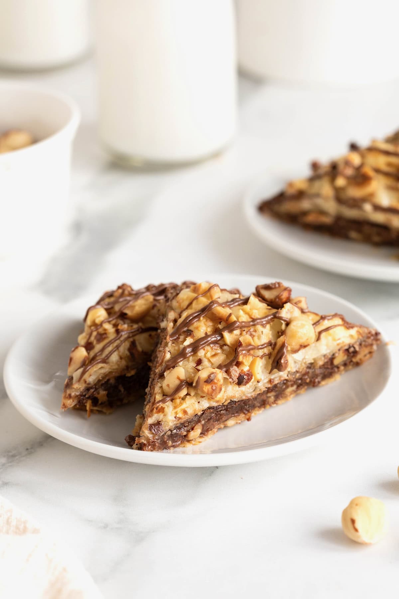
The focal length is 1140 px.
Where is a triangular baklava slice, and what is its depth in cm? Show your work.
Location: (239, 360)
Opposite edges: (126, 437), (372, 329)
Size in pixels = √((372 − 126)² + (437 − 329)²) = 269 px
Real size ≈ 8.2 cm
Distance from the camera = focal length × real size / size in pixels = 1140 × 8.2 / 269 = 34.8 cm
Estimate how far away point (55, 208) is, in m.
0.457
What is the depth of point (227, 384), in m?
0.340
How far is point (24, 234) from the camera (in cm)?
44.3
